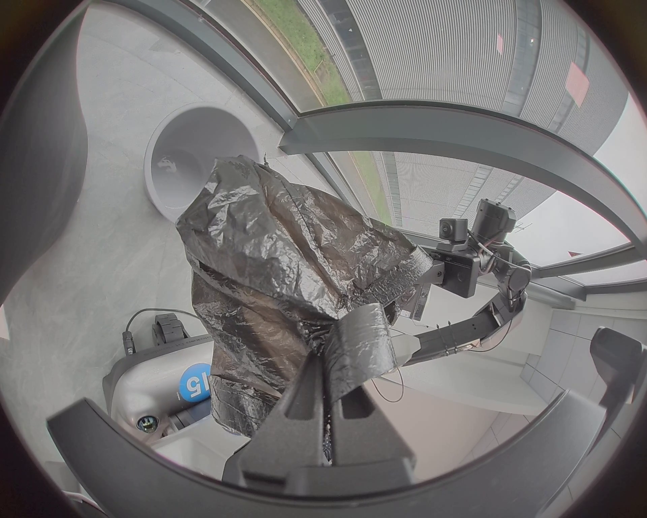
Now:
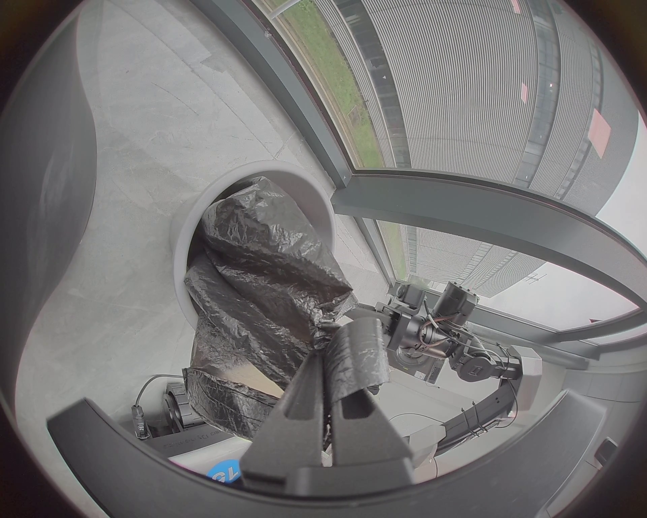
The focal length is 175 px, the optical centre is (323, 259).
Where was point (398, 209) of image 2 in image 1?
[335, 138]
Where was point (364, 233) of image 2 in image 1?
[324, 175]
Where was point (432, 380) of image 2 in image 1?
[417, 318]
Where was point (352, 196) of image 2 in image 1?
[301, 135]
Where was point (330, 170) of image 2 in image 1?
[275, 117]
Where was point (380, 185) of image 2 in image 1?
[321, 121]
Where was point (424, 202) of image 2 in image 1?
[358, 128]
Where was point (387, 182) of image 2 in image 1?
[327, 118]
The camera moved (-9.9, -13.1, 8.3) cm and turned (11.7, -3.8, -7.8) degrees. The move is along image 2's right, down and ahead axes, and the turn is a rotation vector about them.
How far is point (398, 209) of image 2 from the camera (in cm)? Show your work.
Same point in image 1: (335, 138)
Lens distortion: too large to triangulate
Estimated depth ≈ 48.3 cm
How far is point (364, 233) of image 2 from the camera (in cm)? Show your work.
Same point in image 1: (324, 175)
Lens distortion: small
Without the rotation = (324, 175) rotated by (-11.7, 3.8, 7.8) degrees = (343, 217)
Shift in x = 343 - 364 = -21 px
Pixels from centre = 343 - 323 = 20 px
Depth = (focal length * move right - pixels from centre * move ahead) / shift = (175 * (-9.9) - 20 * 8.3) / (-21) = (-1732.5 - 166) / (-21) = -1898.5 / (-21) = 90.4 cm
